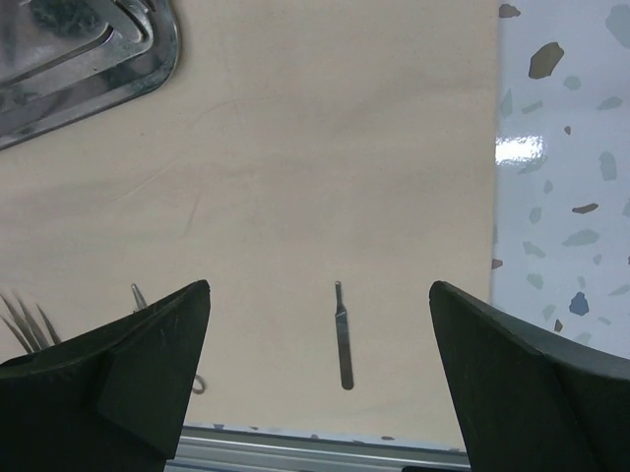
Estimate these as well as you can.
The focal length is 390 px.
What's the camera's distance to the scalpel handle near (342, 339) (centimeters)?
Estimated at 33.4 cm.
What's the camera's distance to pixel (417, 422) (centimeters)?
Estimated at 37.3 cm.
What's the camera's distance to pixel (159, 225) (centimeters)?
Estimated at 30.6 cm.
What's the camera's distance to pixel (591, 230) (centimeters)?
Estimated at 24.8 cm.
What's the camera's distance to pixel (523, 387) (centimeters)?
Estimated at 8.0 cm.
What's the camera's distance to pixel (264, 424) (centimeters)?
Estimated at 42.1 cm.
